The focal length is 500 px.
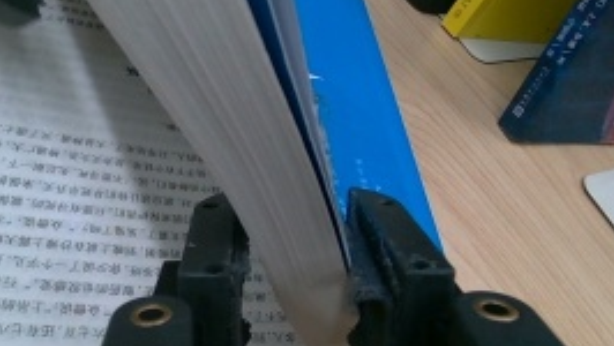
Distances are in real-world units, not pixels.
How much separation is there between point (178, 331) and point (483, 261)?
18.0cm

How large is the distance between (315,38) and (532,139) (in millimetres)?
136

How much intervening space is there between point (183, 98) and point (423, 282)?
0.045 m

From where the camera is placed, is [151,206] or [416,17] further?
[416,17]

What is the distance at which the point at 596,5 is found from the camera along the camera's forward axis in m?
0.235

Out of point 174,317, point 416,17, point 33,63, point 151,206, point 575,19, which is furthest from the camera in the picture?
point 416,17

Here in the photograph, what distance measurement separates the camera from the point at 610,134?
303mm

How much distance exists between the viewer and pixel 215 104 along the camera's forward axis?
0.073 m

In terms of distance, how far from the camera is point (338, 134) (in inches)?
7.30

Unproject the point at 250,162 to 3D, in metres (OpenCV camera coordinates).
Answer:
(-0.009, -0.002, 0.078)

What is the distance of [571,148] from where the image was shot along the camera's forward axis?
11.57 inches

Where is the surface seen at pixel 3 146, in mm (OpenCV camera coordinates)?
(-103, -9, 160)

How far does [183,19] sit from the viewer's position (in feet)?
0.219

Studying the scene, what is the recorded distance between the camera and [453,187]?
241 millimetres

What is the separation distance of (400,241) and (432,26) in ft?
0.858

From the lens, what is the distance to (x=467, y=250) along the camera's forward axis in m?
0.220

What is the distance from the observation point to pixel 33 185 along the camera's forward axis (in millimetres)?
155

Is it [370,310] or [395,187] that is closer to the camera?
[370,310]

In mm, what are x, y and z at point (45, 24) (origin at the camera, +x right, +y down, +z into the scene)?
(-109, -62, 200)

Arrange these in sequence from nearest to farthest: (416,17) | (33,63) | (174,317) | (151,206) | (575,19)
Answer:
(174,317) < (151,206) < (33,63) < (575,19) < (416,17)

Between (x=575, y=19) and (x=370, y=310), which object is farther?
(x=575, y=19)

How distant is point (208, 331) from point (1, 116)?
0.140m
